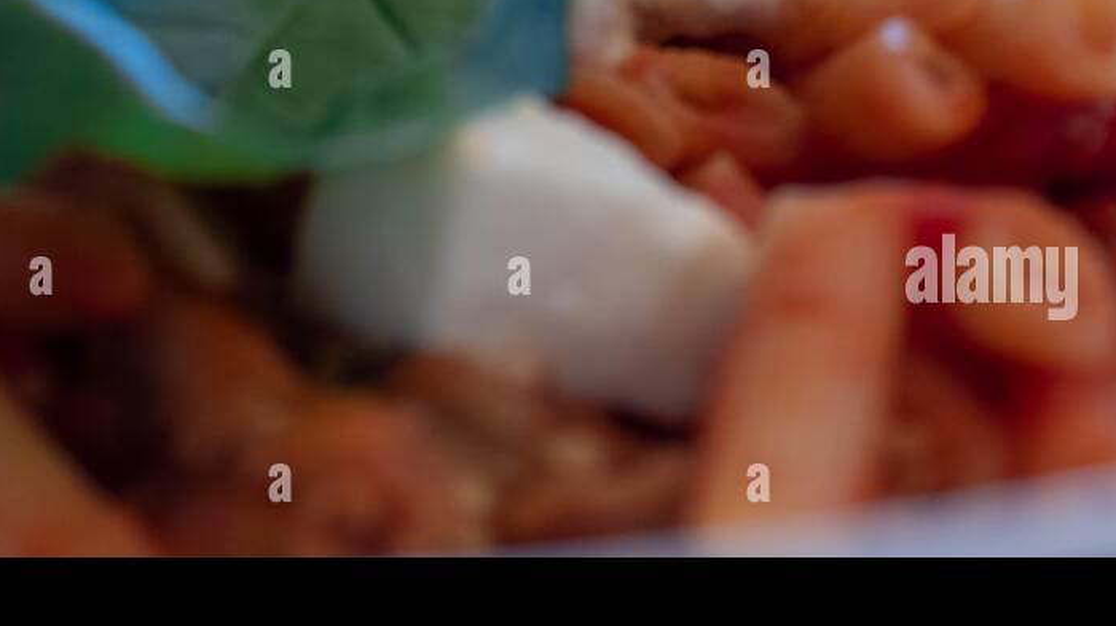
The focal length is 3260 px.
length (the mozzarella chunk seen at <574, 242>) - 31 mm.
